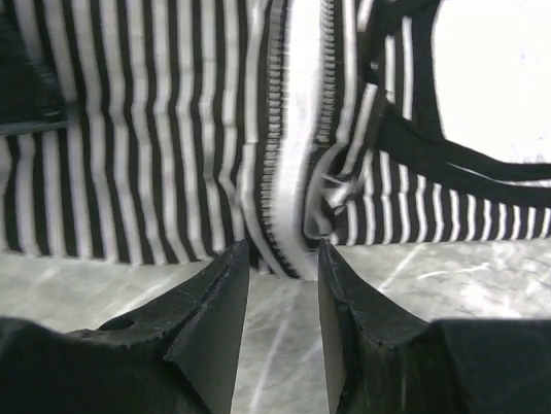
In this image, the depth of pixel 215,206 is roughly 195 mm.
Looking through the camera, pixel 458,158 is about 215 mm away.
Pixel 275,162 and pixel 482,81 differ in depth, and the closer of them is pixel 275,162.
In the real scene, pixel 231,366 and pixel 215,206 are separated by 92 mm, point to point.
